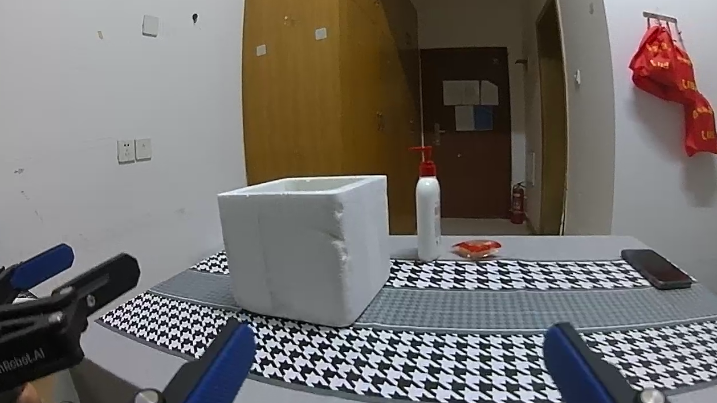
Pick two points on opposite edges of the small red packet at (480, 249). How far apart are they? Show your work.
Actual size ≈ 8.7 cm
Opposite edges: (452, 249), (498, 249)
Apparent size = 498 − 452 = 46 px
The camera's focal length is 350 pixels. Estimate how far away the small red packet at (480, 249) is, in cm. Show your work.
Distance = focal length × actual size / apparent size = 350 × 8.7 / 46 = 66.2 cm
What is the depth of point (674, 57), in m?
1.009
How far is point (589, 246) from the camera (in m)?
0.637
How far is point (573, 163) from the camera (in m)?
1.946
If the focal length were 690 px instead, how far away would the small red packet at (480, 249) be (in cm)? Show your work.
Distance = focal length × actual size / apparent size = 690 × 8.7 / 46 = 130.5 cm
